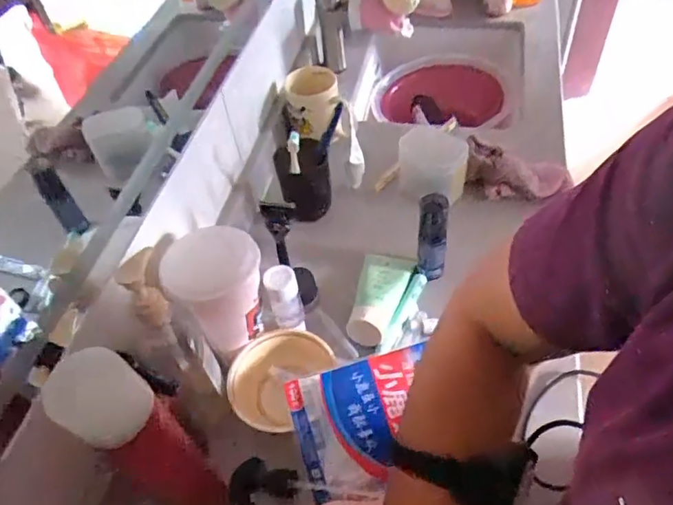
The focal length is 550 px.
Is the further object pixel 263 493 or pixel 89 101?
pixel 89 101

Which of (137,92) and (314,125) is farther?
(137,92)

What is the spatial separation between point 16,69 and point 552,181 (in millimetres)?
2333

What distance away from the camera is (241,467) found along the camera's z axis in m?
0.523

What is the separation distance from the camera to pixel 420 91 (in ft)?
3.695

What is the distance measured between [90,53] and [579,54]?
1.765 metres

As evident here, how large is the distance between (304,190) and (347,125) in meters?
0.181

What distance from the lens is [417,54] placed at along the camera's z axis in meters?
1.111

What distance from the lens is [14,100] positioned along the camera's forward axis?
2.103 meters

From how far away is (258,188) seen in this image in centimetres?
80.1

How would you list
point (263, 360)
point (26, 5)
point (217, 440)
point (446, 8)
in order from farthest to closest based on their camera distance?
point (26, 5) → point (446, 8) → point (263, 360) → point (217, 440)

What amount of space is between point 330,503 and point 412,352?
163 mm

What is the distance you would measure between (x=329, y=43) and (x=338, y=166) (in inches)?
11.87

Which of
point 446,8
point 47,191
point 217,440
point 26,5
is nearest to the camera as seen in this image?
point 217,440

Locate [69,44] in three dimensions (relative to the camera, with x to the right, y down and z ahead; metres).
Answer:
(-1.014, -0.790, 2.086)

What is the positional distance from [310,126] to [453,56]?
44.1 cm

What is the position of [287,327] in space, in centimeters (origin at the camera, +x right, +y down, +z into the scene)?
(-5.4, 8.3, 60.9)

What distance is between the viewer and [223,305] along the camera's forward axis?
1.736 ft

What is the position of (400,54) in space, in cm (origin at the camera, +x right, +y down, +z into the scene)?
(12.8, -39.8, 110.2)

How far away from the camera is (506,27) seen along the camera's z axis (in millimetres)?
1140

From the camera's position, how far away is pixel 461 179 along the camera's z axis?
2.478 ft

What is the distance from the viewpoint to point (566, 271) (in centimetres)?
30.8

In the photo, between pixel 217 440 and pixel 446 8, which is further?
pixel 446 8
